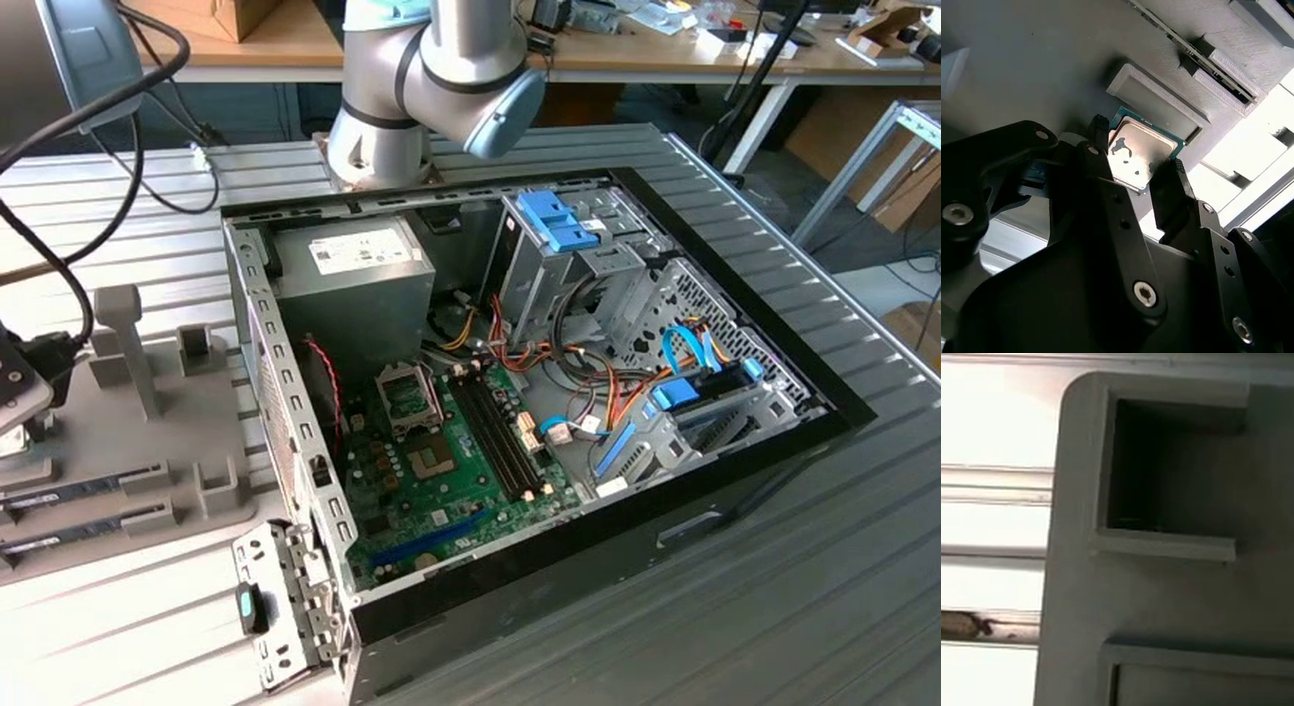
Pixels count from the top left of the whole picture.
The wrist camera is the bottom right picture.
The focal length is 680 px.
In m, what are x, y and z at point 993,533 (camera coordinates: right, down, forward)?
(-0.035, 0.001, 0.192)

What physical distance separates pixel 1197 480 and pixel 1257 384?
3.1 centimetres

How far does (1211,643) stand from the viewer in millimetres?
179

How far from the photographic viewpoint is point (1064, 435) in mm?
185

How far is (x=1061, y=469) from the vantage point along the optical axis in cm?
18.5

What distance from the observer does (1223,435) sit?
0.584ft

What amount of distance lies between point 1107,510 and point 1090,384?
52 millimetres

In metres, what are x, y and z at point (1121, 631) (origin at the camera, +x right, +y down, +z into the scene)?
(0.001, 0.027, 0.181)

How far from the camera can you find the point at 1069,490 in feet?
0.602

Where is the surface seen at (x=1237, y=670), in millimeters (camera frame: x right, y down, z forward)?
(30, 36, 169)

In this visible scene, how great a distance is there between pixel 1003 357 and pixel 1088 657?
8.8cm

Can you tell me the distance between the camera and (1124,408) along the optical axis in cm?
15.4

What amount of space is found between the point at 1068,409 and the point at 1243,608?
7.2 centimetres

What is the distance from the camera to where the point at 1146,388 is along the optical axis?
147 millimetres

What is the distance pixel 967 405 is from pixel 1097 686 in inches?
3.39

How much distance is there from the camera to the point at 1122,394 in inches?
5.78

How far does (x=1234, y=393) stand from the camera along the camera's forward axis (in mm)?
147

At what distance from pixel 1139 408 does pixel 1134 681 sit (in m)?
0.069
